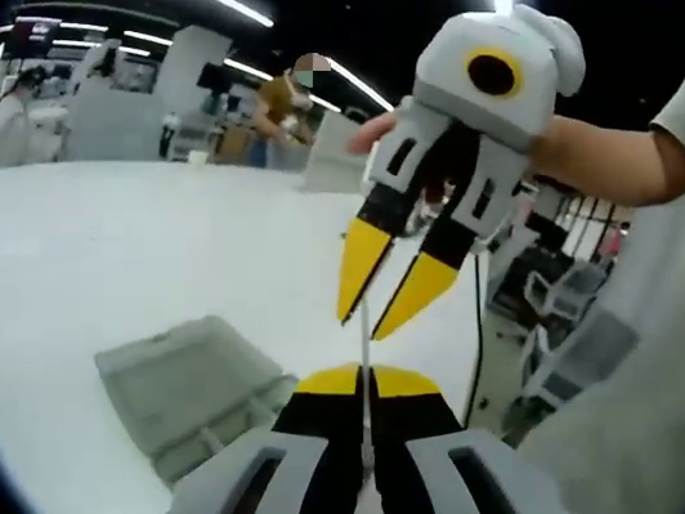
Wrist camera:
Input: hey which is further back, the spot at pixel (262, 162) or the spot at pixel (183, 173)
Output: the spot at pixel (262, 162)
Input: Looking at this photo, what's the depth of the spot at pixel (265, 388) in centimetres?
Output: 22.1 cm
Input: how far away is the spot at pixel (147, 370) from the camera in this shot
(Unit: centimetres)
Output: 20.2 cm
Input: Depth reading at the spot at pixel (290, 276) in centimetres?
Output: 49.7 cm
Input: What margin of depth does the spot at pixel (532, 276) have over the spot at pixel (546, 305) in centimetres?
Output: 35.1 cm
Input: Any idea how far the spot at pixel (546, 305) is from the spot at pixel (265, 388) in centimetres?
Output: 226.0 cm
